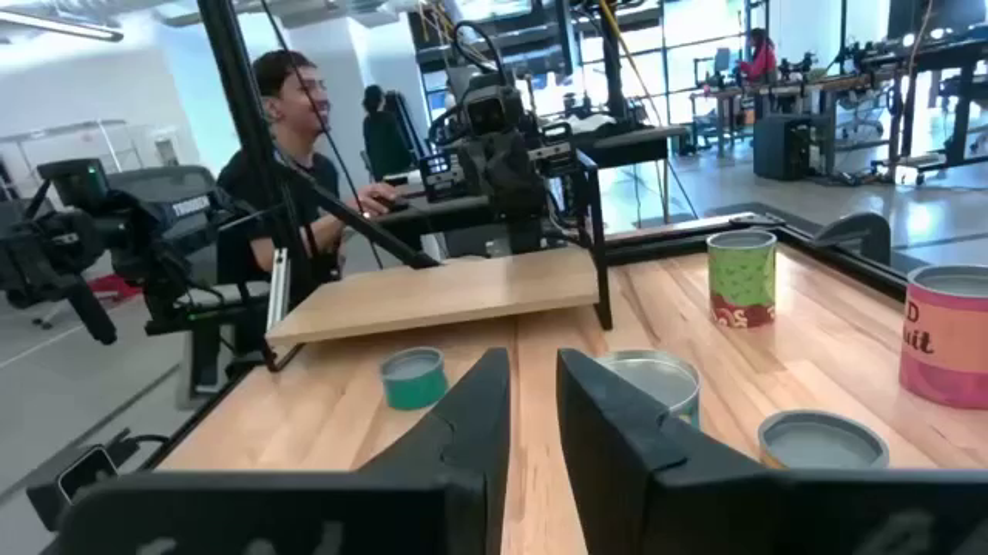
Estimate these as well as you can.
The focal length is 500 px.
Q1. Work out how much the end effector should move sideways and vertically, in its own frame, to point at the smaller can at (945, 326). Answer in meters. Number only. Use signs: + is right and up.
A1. [0.30, -0.09]

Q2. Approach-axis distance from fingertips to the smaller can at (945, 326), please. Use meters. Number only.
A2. 0.21

